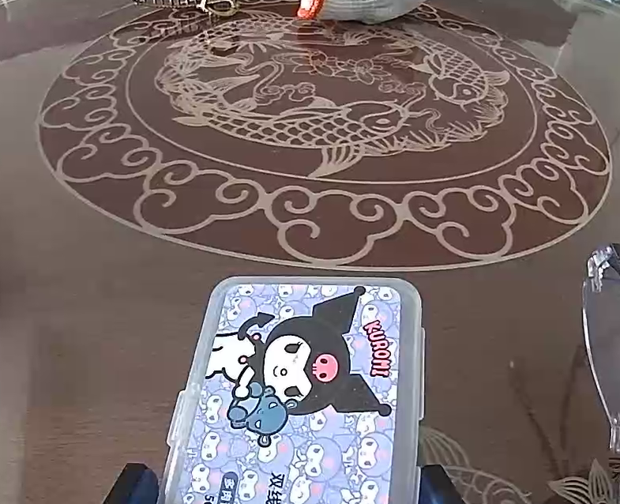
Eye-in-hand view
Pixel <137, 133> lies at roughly 9.5 in from the camera.
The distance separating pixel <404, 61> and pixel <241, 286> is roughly 9.5 in.
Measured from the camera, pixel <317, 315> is 4.9 in away.
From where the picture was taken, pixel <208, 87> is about 10.7 in away.
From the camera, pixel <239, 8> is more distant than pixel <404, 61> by 2.0 in.
